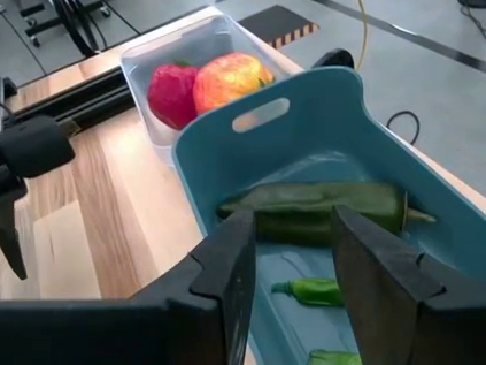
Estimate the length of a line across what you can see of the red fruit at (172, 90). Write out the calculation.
True size ≈ 5.8 cm
Edges: (170, 126), (175, 64)
Size in the image = sqrt((175 - 170)^2 + (126 - 64)^2) = 62 px
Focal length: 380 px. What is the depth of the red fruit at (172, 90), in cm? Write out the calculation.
Depth = focal length * true size / size in the image = 380 * 5.8 / 62 = 35.5 cm
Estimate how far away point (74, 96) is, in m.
0.453
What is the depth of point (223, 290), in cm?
6.1
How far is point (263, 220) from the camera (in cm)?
26.4
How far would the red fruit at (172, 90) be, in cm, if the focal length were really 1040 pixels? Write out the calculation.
Depth = focal length * true size / size in the image = 1040 * 5.8 / 62 = 97.3 cm
